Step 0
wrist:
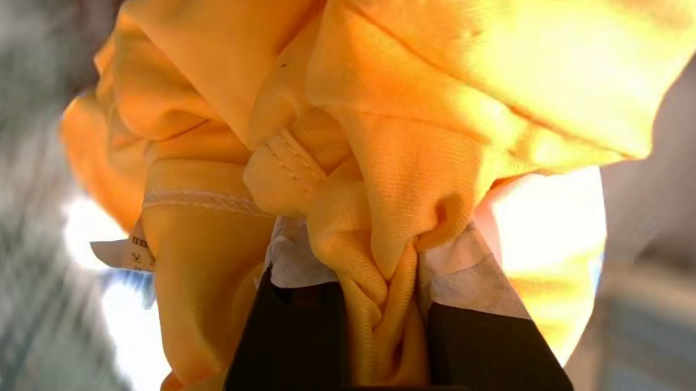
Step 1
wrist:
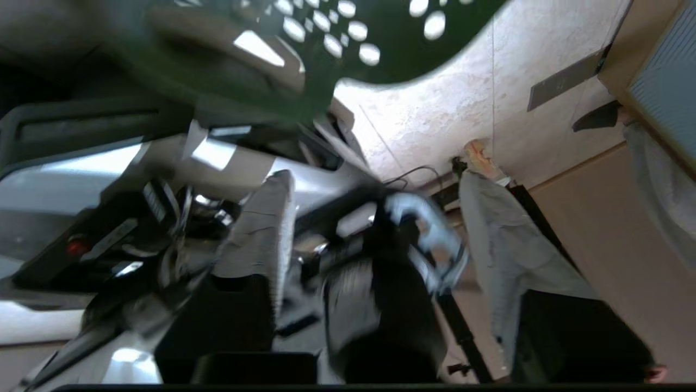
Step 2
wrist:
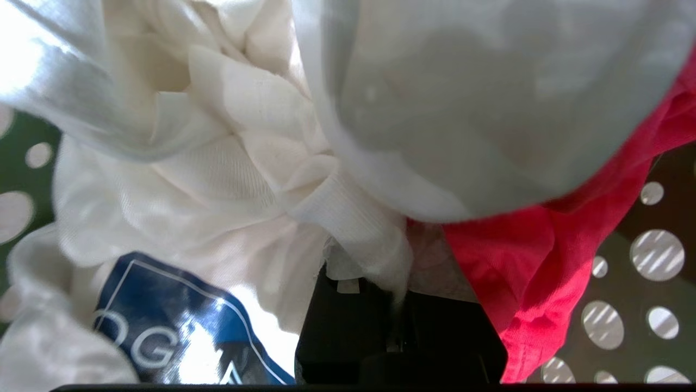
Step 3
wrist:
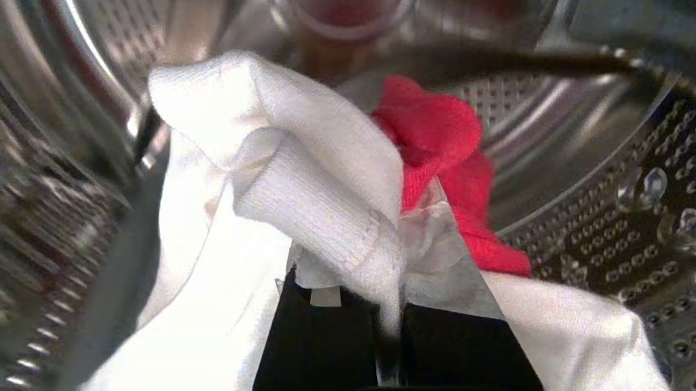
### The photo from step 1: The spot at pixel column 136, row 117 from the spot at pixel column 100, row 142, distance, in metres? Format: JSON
{"value_m": 0.041}

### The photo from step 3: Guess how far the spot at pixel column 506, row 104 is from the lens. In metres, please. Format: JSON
{"value_m": 0.412}

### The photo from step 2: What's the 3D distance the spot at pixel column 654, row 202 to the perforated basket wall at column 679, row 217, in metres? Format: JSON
{"value_m": 0.009}

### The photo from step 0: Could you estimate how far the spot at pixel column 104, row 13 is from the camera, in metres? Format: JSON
{"value_m": 0.518}

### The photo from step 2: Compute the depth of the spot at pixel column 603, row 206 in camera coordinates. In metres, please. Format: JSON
{"value_m": 0.131}

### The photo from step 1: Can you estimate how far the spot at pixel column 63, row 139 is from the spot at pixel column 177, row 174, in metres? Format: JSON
{"value_m": 0.106}

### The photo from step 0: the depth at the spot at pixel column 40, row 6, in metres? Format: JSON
{"value_m": 0.486}

